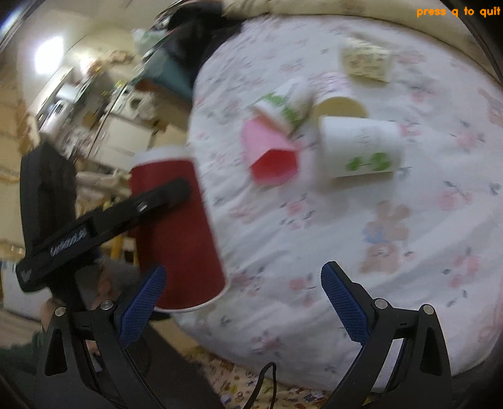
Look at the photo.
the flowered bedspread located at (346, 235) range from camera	0.185 metres
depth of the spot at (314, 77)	0.266 metres
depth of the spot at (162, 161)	0.131 metres
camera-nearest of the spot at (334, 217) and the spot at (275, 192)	the spot at (334, 217)
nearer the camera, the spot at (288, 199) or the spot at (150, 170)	the spot at (150, 170)
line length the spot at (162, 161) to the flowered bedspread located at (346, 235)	0.188 metres
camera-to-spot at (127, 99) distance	2.107 metres
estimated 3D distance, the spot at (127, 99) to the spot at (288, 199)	2.993 metres
